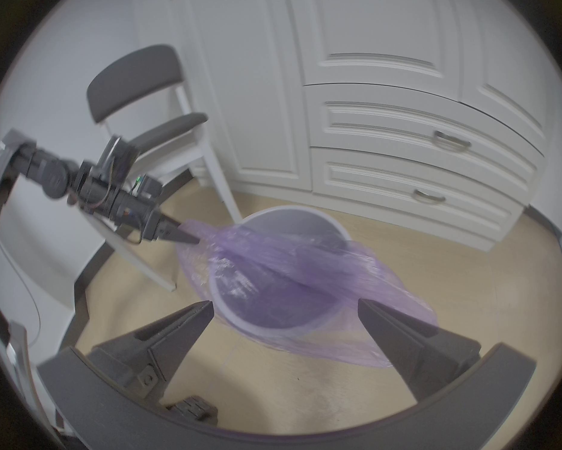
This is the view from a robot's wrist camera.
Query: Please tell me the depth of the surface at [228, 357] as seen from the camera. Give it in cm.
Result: approx. 31.5 centimetres
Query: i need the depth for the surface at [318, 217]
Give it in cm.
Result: approx. 27.6 centimetres
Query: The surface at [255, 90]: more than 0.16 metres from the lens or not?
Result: yes
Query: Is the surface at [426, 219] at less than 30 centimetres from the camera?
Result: no
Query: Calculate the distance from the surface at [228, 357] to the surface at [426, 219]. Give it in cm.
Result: approx. 74.4 centimetres
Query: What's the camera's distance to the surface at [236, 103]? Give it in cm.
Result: approx. 45.2 centimetres
